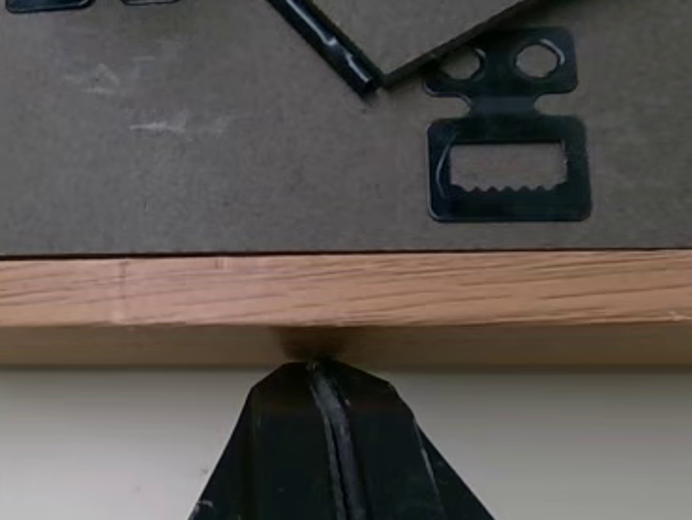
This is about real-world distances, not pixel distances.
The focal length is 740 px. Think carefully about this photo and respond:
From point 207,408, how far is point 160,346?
0.015m

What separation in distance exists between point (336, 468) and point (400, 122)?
0.048m

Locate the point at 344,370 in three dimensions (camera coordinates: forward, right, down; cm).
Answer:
(8.5, 0.0, 1.3)

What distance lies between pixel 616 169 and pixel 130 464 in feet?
0.247

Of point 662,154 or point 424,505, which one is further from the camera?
point 662,154

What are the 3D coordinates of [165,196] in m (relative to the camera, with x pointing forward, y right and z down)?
(0.094, -0.023, -0.008)

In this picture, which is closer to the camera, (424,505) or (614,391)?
(424,505)

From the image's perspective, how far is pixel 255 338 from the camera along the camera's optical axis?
0.297 feet

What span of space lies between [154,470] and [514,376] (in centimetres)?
5.4

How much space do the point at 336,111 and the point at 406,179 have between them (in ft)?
0.044

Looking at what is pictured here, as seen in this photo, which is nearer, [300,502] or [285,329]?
[300,502]

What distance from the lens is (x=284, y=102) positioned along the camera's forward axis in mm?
100

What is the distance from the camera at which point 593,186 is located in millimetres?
95

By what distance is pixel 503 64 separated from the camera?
4.07 inches

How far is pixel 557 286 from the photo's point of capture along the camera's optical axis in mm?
89

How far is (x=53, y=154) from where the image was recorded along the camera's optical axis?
0.316ft

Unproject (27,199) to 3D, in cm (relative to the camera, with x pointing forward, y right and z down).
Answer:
(9.3, -4.2, -0.8)

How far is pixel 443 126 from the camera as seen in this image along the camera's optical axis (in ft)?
0.323

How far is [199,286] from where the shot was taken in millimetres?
88

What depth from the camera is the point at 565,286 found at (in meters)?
0.089

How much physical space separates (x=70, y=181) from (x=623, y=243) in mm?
69
